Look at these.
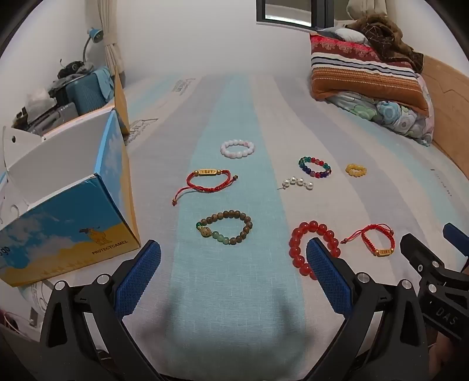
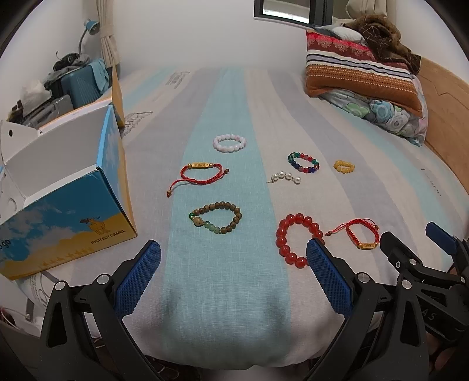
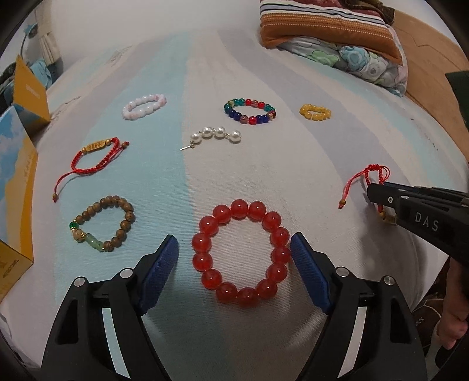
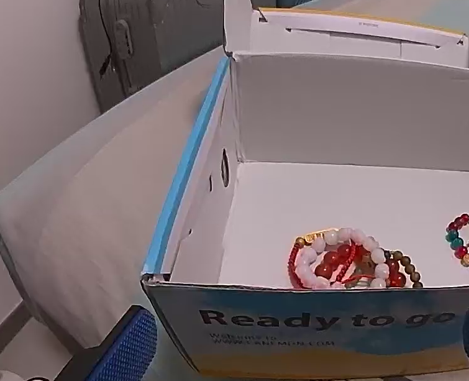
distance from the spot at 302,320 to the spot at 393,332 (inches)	2.0
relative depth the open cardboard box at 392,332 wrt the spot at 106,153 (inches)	-10.2
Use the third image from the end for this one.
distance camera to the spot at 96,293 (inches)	2.0
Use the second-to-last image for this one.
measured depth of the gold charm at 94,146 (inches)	6.5
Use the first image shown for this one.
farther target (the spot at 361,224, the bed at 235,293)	spot at 361,224
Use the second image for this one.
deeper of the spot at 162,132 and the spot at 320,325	spot at 162,132
